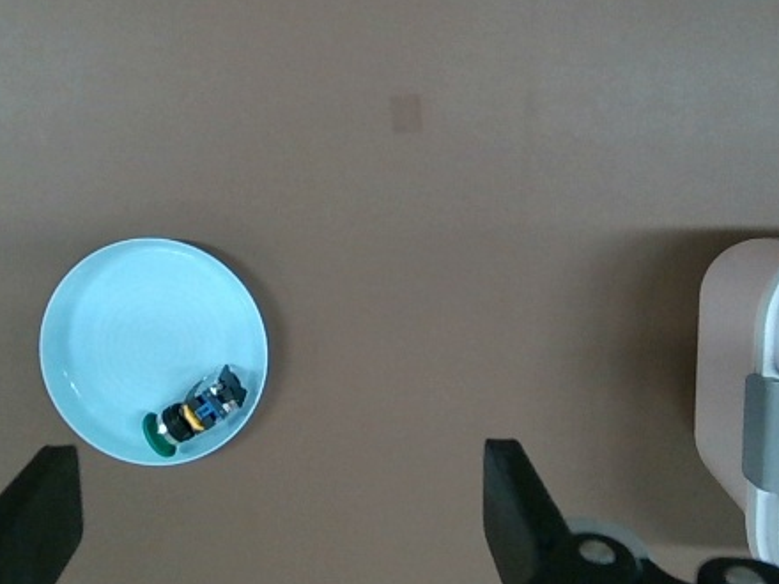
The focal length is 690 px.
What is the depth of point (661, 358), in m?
0.541
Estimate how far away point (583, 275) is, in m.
0.540
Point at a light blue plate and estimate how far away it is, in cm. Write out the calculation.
Pixel: (149, 314)
Opposite edges: (41, 352), (266, 352)
Size in pixels = 266 - 41 = 225 px
Real size: about 18.3 cm
Depth = focal length * real size / size in pixels = 690 * 18.3 / 225 = 56.1 cm
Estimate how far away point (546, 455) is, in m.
0.551
